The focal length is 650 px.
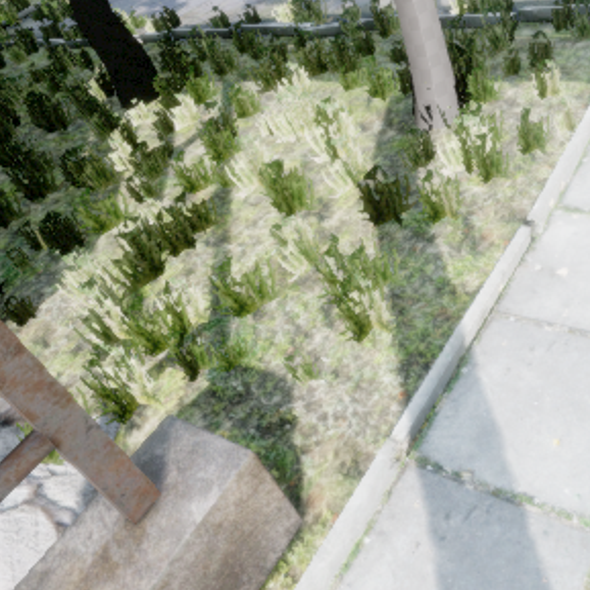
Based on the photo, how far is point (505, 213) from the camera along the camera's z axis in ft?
14.1

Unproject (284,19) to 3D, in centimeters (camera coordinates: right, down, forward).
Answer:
(-13, -395, 910)

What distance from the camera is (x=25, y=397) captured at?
2.46 meters

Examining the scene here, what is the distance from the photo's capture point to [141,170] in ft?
22.2

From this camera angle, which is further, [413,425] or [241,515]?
[413,425]

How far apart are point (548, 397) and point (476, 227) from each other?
1.50m

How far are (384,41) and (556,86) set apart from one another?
287cm

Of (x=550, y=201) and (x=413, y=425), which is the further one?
(x=550, y=201)

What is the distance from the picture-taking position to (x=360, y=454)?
3.43 m

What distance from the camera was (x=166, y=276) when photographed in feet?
17.7

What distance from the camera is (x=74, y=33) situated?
12.5 meters

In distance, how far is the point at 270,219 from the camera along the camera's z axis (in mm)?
5420

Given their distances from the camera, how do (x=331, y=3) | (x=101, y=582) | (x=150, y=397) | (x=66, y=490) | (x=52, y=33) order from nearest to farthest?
1. (x=101, y=582)
2. (x=66, y=490)
3. (x=150, y=397)
4. (x=331, y=3)
5. (x=52, y=33)

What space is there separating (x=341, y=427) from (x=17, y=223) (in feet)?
16.1

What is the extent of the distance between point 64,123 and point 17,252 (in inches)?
109

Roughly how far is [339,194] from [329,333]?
1.54 metres

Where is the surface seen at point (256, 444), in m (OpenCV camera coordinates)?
(-0.17, 0.79, 3.78)

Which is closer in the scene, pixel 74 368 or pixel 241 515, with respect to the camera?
pixel 241 515

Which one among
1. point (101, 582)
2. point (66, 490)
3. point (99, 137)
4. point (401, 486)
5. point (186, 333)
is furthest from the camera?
point (99, 137)

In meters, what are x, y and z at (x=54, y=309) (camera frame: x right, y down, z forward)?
(-1.84, 0.07, 5.66)

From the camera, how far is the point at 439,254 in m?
4.28

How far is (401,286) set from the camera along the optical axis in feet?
13.8

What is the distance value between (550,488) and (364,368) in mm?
1288
